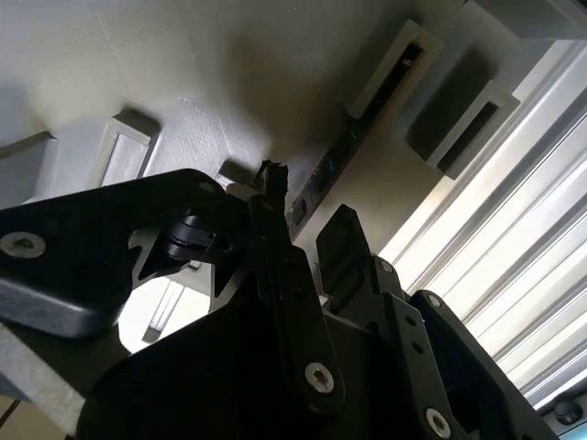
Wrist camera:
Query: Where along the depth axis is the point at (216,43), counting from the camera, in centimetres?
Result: 14 cm.
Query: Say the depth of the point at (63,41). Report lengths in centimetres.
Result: 14 cm.
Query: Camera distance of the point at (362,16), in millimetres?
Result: 135 mm.
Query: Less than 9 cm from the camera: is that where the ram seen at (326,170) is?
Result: Nope.
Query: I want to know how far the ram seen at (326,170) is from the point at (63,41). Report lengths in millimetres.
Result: 114 mm.
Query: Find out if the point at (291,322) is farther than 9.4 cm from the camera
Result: Nope.
